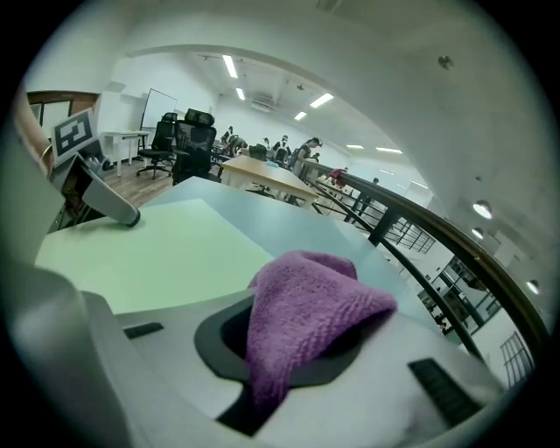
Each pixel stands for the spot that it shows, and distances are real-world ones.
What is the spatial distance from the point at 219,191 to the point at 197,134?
1.350m

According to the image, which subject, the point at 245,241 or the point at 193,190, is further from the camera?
the point at 193,190

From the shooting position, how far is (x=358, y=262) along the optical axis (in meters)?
0.352

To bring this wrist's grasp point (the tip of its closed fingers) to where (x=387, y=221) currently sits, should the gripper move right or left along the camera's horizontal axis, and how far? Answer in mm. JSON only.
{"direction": "right", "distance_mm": 583}

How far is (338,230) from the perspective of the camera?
0.526m

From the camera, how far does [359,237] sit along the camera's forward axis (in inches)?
21.93

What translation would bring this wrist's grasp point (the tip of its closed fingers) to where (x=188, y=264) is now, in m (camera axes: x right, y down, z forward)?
(-0.086, -0.008, 0.010)

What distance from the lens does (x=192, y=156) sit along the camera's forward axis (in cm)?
123.3

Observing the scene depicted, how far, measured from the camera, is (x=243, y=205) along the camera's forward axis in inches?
16.48

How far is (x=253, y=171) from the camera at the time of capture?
983 millimetres

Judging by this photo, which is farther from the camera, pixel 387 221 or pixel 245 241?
pixel 387 221

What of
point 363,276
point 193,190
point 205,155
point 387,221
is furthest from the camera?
point 205,155

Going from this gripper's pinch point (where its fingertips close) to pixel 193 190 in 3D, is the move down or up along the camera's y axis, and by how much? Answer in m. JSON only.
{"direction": "up", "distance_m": 0.151}

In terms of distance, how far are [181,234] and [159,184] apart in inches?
100.24

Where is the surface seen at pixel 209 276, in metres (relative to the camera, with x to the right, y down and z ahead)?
(-0.069, 0.054, 0.116)

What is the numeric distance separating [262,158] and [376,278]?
8.557ft

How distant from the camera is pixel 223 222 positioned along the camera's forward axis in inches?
7.75

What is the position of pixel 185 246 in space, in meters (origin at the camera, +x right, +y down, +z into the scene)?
(-0.109, 0.029, 0.133)

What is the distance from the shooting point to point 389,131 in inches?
69.65

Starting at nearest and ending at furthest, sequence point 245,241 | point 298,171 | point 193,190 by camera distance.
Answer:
point 245,241
point 193,190
point 298,171

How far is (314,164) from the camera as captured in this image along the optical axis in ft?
5.192

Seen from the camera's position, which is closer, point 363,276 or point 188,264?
point 188,264

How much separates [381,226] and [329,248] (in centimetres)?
48.0

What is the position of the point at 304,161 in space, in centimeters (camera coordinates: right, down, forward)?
(38.9, -90.9, 188.0)

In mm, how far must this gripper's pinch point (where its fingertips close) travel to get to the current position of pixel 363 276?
312

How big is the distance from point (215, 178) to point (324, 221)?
137.3cm

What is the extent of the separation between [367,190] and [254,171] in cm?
82.6
